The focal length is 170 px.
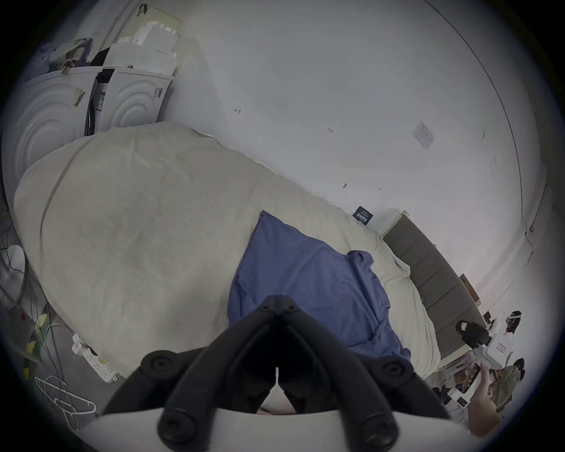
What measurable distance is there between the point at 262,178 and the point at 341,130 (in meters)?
0.684

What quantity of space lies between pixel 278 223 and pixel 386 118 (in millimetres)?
1170

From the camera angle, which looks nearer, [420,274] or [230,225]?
[230,225]

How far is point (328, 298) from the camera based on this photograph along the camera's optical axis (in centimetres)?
44.9

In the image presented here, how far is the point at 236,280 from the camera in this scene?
0.348m

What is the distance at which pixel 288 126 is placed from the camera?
1.045m

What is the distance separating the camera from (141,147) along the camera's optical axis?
489mm

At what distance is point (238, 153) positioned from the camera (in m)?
1.025

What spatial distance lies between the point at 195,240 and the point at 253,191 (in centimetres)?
39.6

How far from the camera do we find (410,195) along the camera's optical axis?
1229 mm

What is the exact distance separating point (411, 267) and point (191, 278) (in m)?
1.252

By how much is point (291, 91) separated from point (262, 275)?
1.161 metres

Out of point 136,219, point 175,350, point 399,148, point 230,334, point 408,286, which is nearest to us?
point 230,334

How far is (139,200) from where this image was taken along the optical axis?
0.338 meters

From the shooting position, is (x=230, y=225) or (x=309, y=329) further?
(x=230, y=225)

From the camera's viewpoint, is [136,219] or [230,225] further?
[230,225]

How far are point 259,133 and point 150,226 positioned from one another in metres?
1.016

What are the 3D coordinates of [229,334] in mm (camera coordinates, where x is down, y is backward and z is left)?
(48, -62, 23)

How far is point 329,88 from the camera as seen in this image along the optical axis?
875 mm

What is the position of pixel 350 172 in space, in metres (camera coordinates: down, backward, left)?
(-0.409, -1.189, -0.522)

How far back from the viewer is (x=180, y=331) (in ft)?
0.697

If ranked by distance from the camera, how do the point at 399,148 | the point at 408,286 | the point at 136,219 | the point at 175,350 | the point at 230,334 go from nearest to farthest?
the point at 230,334
the point at 175,350
the point at 136,219
the point at 408,286
the point at 399,148

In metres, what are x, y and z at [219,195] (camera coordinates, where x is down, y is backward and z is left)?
(-0.107, -0.551, 0.218)
